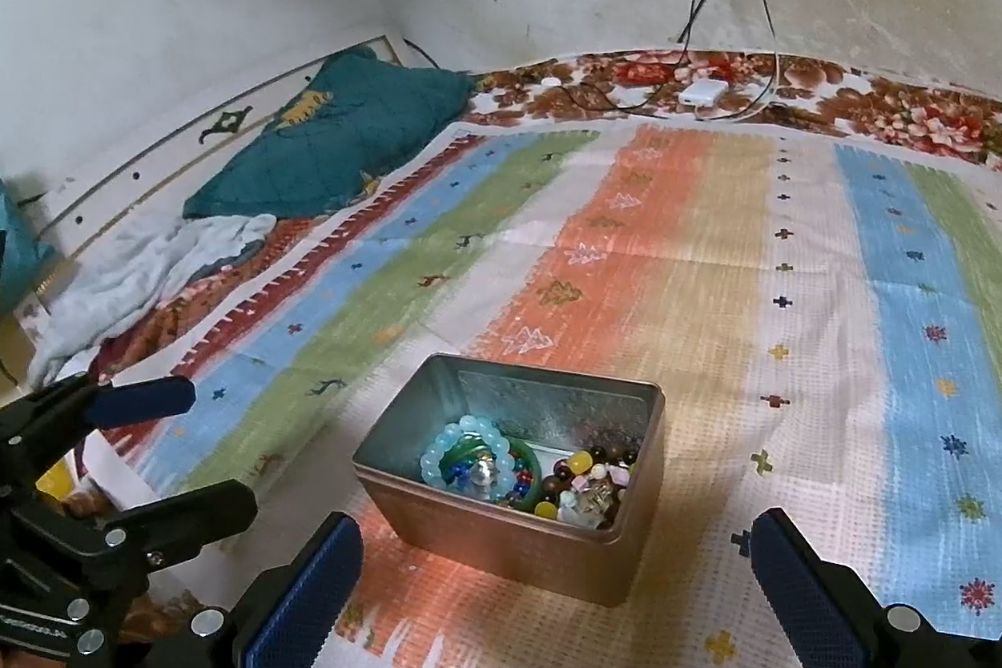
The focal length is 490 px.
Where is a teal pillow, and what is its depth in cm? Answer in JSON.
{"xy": [367, 112], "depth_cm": 81.5}
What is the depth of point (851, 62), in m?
0.752
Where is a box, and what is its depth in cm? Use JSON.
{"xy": [558, 412], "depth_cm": 28.1}
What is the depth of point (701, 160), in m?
0.608
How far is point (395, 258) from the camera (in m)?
0.533
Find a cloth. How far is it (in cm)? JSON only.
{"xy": [883, 348], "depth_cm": 31.7}
